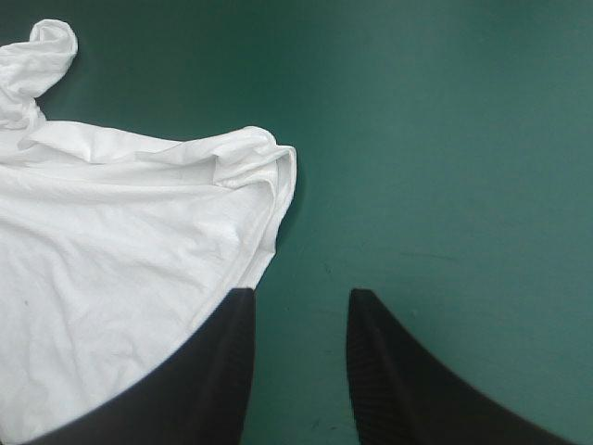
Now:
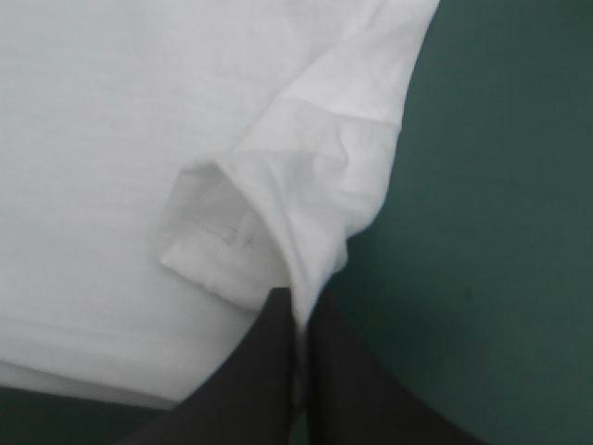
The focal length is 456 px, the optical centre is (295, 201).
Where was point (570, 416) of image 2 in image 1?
[475, 375]
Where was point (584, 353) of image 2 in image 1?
[479, 342]
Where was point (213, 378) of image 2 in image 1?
on the gripper
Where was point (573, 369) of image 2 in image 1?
[474, 351]
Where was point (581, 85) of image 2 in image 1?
[466, 207]
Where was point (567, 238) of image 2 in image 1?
[465, 284]
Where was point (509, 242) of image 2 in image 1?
[436, 288]
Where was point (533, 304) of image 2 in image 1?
[451, 319]
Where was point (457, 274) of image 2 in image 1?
[412, 307]
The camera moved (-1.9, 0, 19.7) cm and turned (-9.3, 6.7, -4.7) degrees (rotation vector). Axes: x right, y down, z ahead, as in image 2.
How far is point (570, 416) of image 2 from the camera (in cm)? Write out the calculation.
Same point in image 1: (475, 375)
Lens distortion: small
With the camera's turn undone = (475, 375) rotated by (9.3, -6.7, 4.7) degrees = (398, 301)
Parallax in x = 398 − 570 = -172 px
Pixels from centre = 398 − 295 = 103 px
Depth = (focal length × move right − pixels from centre × move ahead) ÷ parallax = (456 × (-1.9) − 103 × 19.7) ÷ (-172) = (-866.4 − 2029.1) ÷ (-172) = -2895.5 ÷ (-172) = 16.8 cm
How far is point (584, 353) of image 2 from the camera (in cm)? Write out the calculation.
Same point in image 1: (479, 342)
Lens distortion: small
With the camera's turn undone = (479, 342) rotated by (9.3, -6.7, 4.7) degrees = (406, 272)
Parallax in x = 406 − 584 = -178 px
Pixels from centre = 406 − 295 = 111 px
Depth = (focal length × move right − pixels from centre × move ahead) ÷ parallax = (456 × (-1.9) − 111 × 19.7) ÷ (-178) = (-866.4 − 2186.7) ÷ (-178) = -3053.1 ÷ (-178) = 17.2 cm
